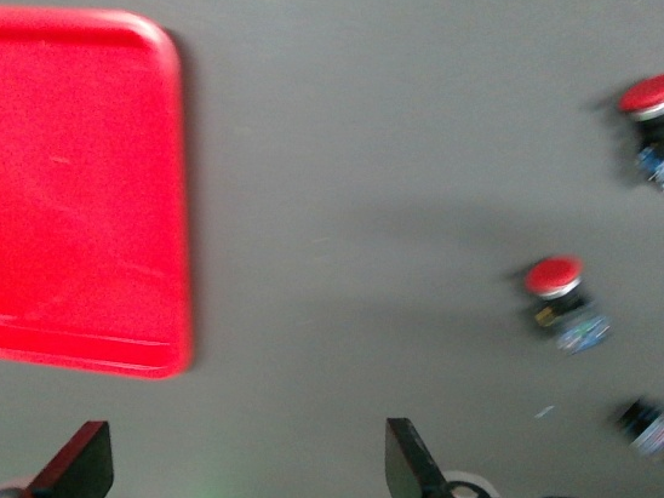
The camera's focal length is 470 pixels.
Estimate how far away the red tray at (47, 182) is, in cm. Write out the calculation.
True size ≈ 34.0 cm
Edge pixels: (40, 7), (40, 364)
Apparent size = 364 - 7 = 357 px
Depth = focal length × true size / apparent size = 470 × 34.0 / 357 = 44.8 cm
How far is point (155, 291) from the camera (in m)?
0.471
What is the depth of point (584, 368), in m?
0.435
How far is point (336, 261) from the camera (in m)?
0.432
